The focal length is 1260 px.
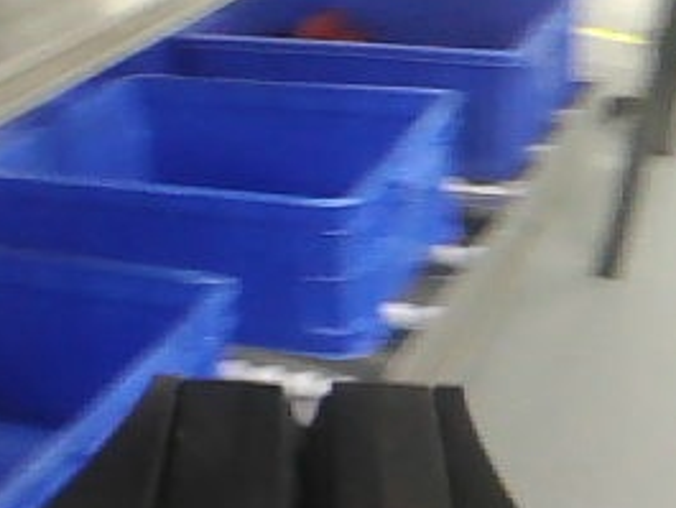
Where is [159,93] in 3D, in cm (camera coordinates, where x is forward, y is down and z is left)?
(132.2, -17.1, 18.9)

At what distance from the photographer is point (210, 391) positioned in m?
0.117

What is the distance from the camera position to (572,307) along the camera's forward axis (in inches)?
88.98

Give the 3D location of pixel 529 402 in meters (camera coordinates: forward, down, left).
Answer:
(2.021, 0.233, -0.301)

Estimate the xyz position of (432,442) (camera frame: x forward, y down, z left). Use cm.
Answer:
(10.9, 1.6, -0.8)

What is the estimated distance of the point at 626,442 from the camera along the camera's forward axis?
194.7cm

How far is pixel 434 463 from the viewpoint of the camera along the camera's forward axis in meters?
0.106

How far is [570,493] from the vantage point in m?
1.843

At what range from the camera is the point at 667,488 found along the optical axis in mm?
1865

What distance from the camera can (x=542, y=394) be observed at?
2.039 metres

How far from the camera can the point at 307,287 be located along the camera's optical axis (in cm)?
104.6

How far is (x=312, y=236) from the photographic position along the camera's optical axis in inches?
40.39

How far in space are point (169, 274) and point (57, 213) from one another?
18.1 centimetres
